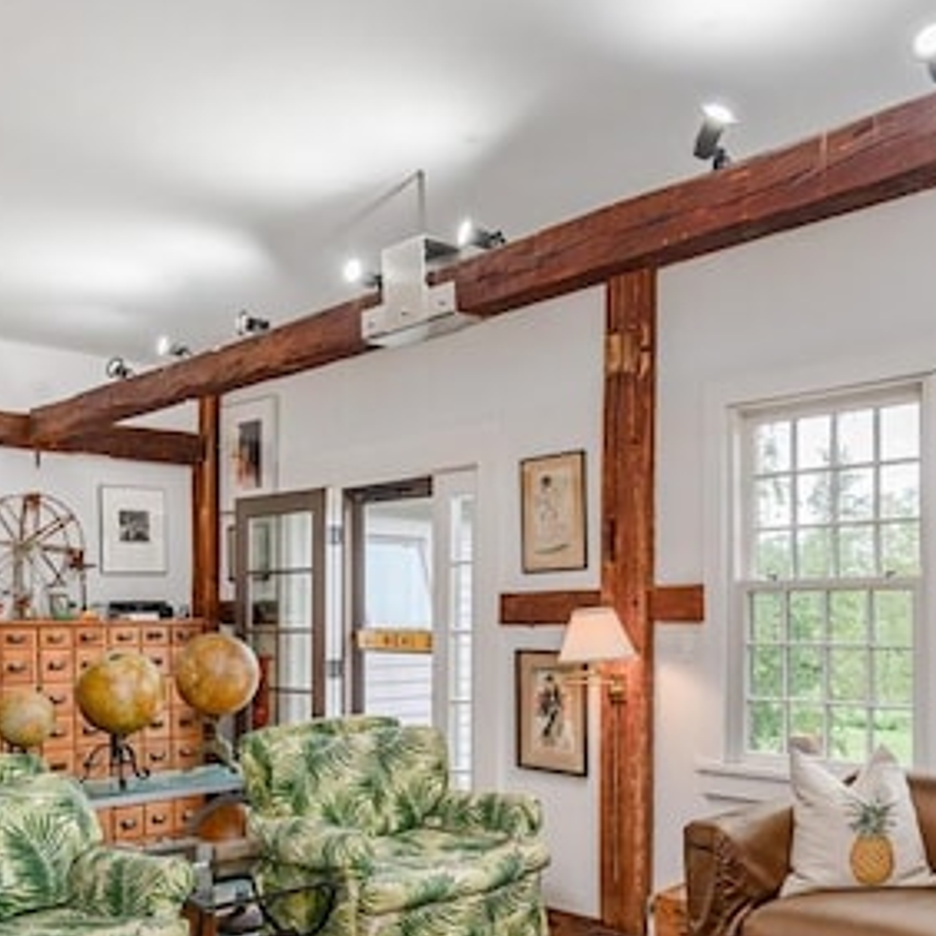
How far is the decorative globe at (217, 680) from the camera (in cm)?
372.9
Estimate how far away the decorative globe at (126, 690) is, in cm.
364.1
